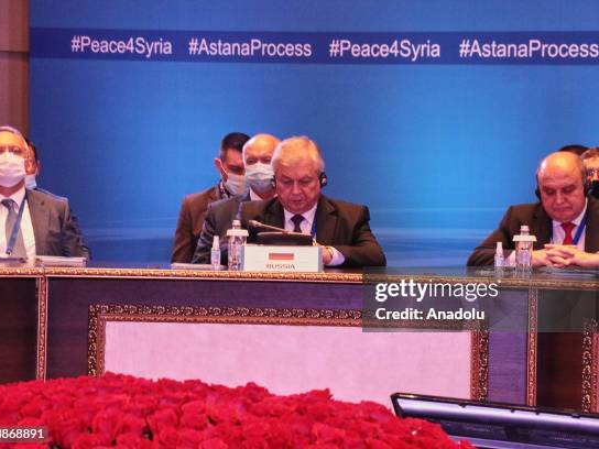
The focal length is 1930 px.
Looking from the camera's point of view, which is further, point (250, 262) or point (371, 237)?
point (371, 237)

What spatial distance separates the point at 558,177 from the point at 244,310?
5.99 ft

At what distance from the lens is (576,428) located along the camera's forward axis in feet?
5.87

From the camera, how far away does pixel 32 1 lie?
39.9ft

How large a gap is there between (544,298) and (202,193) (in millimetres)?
4438

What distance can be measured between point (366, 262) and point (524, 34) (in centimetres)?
430

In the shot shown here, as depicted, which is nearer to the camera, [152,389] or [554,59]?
[152,389]

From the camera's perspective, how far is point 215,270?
23.8 feet

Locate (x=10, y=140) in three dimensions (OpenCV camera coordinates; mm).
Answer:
(-1381, -402, 9215)

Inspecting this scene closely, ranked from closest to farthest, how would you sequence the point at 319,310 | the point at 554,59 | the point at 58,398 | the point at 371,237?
the point at 58,398 < the point at 319,310 < the point at 371,237 < the point at 554,59

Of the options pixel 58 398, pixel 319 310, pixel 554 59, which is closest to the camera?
pixel 58 398

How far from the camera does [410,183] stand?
12.4 meters

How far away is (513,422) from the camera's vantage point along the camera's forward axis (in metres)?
1.82

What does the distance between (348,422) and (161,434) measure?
0.79 feet

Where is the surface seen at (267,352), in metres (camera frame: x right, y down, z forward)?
(-0.12, 0.47, 7.01)

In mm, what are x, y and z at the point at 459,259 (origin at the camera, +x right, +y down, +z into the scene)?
(1021, 221, 12286)

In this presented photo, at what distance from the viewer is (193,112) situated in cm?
1244

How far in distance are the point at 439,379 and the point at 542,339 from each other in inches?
15.7

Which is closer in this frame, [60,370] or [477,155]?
[60,370]

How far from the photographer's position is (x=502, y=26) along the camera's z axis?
12097 millimetres

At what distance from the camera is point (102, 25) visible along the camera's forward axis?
12.2 metres

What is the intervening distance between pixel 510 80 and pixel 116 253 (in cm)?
276

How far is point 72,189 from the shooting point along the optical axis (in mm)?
12324
